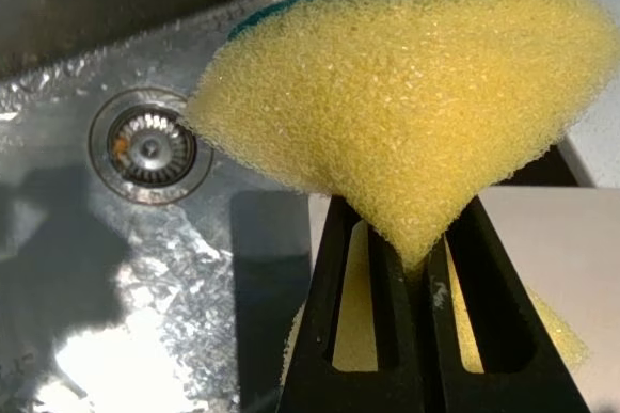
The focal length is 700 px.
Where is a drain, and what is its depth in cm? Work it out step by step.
Location: (150, 160)
Edge pixels: (119, 96), (173, 200)
Apparent span = √((173 − 119)² + (200 − 96)²) = 117 px
Real span ≈ 10.8 cm
Depth = focal length × real span / apparent span = 700 × 10.8 / 117 = 64.6 cm
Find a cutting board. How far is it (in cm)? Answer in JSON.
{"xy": [595, 240], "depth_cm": 51.7}
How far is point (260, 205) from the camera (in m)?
0.665
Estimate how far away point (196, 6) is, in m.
0.662
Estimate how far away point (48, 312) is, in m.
0.560
